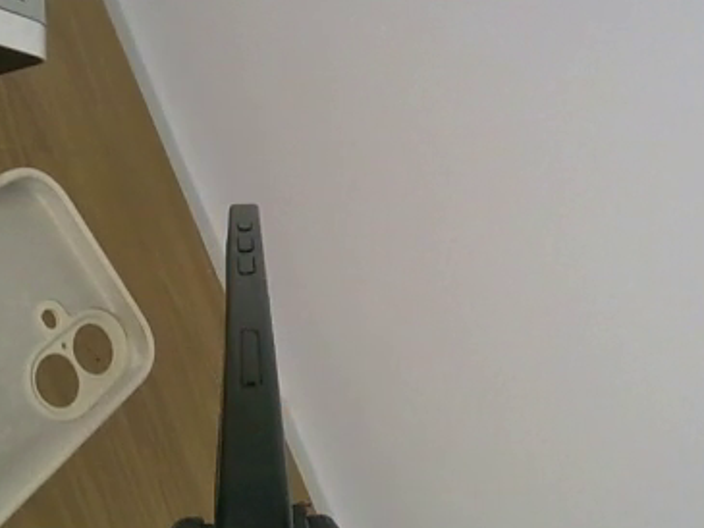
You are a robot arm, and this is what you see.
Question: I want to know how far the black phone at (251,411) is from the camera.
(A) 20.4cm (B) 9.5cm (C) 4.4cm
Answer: B

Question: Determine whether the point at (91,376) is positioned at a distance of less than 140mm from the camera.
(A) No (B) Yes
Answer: A

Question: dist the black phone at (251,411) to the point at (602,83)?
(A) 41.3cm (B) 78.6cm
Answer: A

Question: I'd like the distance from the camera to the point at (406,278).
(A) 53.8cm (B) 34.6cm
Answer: A

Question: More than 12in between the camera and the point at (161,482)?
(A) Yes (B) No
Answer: A

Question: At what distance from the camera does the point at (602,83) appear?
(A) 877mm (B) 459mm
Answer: B

